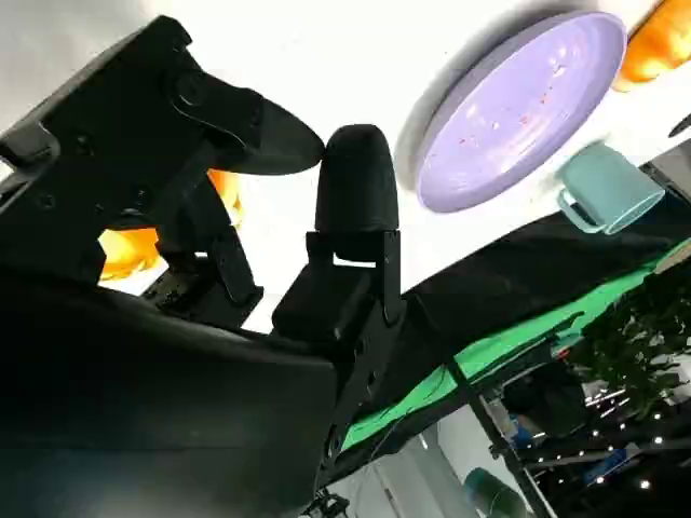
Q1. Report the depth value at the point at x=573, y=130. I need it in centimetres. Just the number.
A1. 39.6

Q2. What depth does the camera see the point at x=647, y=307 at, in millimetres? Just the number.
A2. 3450

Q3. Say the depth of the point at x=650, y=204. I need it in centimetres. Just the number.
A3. 51.4

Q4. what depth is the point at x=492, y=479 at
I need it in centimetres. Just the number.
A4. 123.9

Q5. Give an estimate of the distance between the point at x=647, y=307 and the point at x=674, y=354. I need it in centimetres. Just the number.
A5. 47.1

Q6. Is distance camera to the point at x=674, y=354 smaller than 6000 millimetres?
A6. yes

